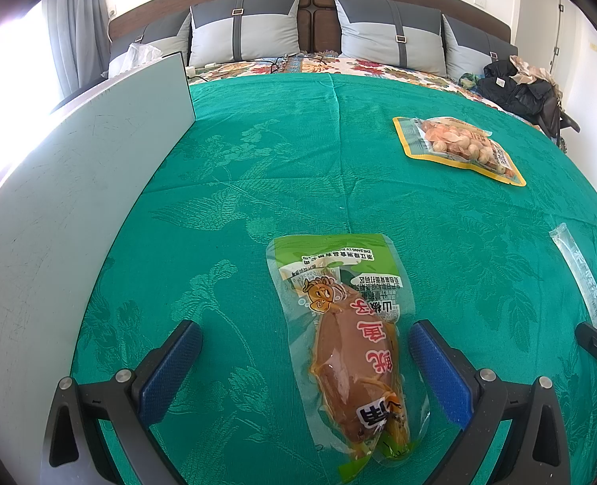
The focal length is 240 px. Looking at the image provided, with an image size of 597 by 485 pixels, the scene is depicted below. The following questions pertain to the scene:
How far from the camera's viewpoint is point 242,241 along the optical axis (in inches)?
5.69

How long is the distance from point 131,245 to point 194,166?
9.1cm

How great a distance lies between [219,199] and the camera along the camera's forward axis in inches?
6.68

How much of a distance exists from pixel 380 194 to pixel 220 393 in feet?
0.52

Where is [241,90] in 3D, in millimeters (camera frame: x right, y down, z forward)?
(-93, -250, 339)

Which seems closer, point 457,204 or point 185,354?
point 185,354

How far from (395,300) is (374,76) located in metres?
0.82

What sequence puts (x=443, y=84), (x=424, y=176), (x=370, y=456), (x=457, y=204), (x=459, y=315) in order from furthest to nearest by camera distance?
1. (x=443, y=84)
2. (x=424, y=176)
3. (x=457, y=204)
4. (x=459, y=315)
5. (x=370, y=456)

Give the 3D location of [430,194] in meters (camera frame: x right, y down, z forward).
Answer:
(0.103, -0.039, 0.170)

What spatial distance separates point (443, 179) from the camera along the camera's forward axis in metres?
0.18

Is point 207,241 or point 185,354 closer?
point 185,354

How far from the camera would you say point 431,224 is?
15.0 cm

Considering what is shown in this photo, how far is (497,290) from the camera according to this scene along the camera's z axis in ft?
0.38

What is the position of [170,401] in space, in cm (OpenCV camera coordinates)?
(-4.9, 6.0, 6.9)

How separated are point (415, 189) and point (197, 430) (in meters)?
0.21

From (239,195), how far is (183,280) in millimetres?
73

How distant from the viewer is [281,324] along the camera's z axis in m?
0.11

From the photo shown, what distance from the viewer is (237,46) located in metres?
0.84

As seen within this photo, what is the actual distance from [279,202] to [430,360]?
13.0 centimetres

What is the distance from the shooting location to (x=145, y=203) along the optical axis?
17.3 cm

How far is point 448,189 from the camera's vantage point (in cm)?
17.4

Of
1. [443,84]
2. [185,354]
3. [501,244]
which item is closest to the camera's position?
[185,354]
